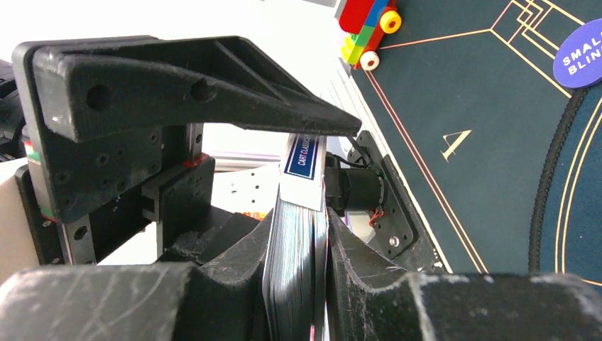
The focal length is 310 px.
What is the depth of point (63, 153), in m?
0.096
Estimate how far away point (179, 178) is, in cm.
16.8
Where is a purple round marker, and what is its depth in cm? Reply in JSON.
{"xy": [578, 60], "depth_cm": 22.4}
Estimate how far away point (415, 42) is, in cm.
40.0
